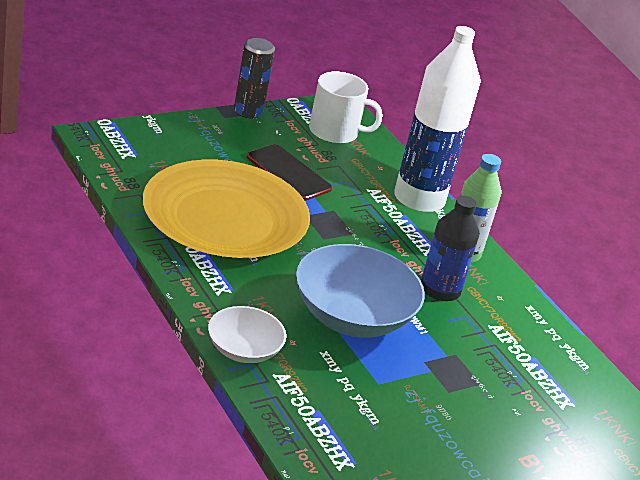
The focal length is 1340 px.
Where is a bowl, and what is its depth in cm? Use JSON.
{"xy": [246, 334], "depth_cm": 185.7}
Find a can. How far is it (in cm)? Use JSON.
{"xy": [254, 77], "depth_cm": 228.4}
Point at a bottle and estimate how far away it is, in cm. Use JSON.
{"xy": [451, 251], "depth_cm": 195.7}
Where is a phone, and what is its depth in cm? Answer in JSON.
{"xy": [290, 171], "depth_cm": 220.7}
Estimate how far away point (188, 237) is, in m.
2.01
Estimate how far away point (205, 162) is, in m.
2.15
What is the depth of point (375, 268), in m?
1.98
